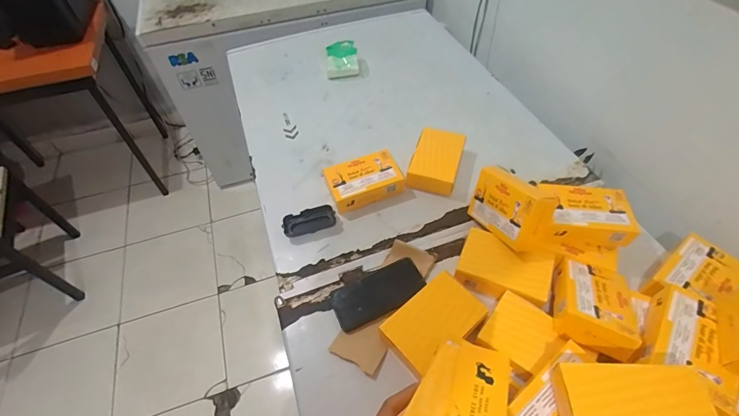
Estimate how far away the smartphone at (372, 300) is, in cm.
69.0
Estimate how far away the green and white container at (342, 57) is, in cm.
117.0
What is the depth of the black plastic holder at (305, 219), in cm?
80.3
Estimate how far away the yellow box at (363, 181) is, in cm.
84.4
